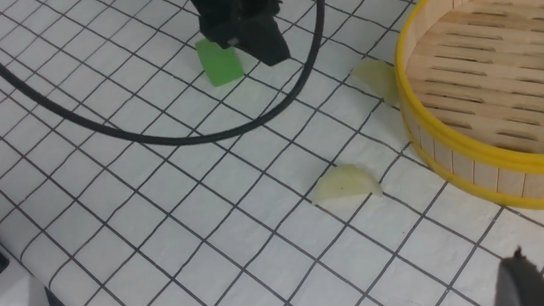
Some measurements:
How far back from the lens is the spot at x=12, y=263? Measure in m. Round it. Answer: Around 0.55 m.
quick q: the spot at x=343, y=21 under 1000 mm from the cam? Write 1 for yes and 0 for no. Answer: 1
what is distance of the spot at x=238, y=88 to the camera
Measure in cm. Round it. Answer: 58 cm, roughly.
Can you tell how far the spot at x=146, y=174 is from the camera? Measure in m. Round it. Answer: It's about 0.56 m away.
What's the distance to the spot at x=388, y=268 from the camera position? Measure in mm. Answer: Roughly 425 mm.
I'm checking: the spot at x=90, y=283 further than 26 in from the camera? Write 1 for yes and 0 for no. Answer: 0
